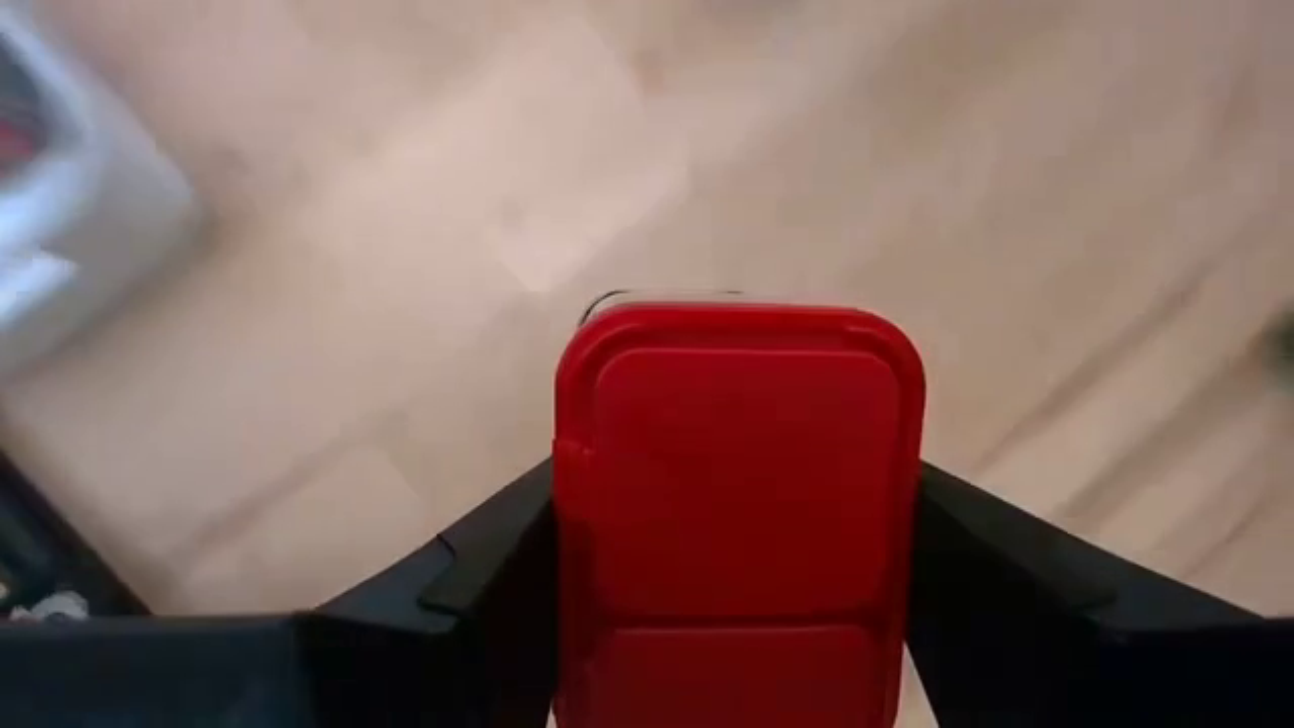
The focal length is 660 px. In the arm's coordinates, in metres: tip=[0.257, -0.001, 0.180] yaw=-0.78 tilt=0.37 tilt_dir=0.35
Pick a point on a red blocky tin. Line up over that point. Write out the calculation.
Red blocky tin: at (738, 441)
Going straight down, the gripper lands at: (713, 484)
Error right in the picture ≈ -0.002 m
Error up in the picture ≈ 0.011 m
Picture right, in the arm's axes = (cos(yaw), sin(yaw)) = (cos(-0.78), sin(-0.78)) = (0.711, -0.703)
Picture up, in the arm's axes = (-sin(yaw), cos(yaw)) = (0.703, 0.711)
Move = error right · picture right + error up · picture up = -0.002 · (0.711, -0.703) + 0.011 · (0.703, 0.711) = (0.006, 0.009) m
New position = tip + move = (0.257, -0.001) + (0.006, 0.009) = (0.263, 0.008) m
Length of the move = √(0.006² + 0.009²) = 0.011 m
Lined up before the move (within 0.02 m)? 0.011 < 0.02, so yes
